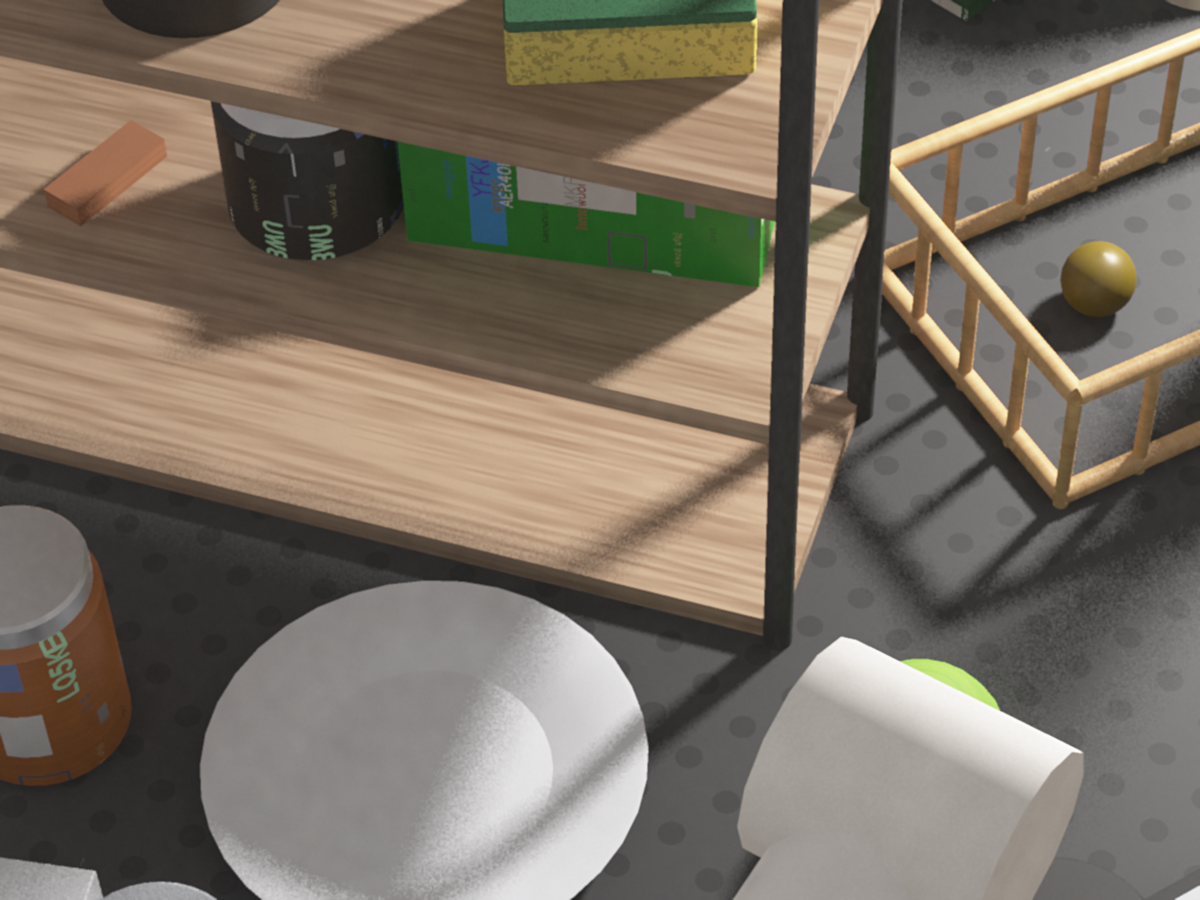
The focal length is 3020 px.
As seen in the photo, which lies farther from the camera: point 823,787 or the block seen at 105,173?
The block seen at 105,173 is further away.

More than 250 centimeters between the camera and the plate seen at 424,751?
no

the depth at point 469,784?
The depth is 141 centimeters.

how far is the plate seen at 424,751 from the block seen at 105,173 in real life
approx 32 centimeters

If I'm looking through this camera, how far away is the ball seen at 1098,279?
Around 158 centimeters.

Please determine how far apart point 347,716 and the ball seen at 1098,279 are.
That's roughly 46 centimeters.

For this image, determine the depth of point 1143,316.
Estimated at 160 centimeters.

